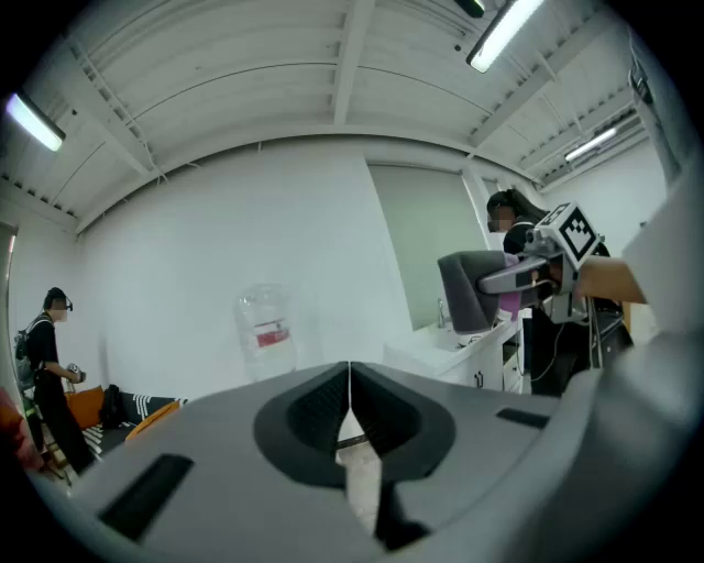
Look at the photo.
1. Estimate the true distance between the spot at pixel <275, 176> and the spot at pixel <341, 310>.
It's about 1.232 meters.
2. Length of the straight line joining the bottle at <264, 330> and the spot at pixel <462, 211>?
About 2.336 meters.
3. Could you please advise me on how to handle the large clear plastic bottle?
Please grip it gently but securely, as thin plastic can dent if squeezed too hard.
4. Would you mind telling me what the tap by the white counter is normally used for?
Running water for washing.
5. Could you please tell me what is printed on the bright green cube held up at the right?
The cube is white, with a black-and-white marker pattern.
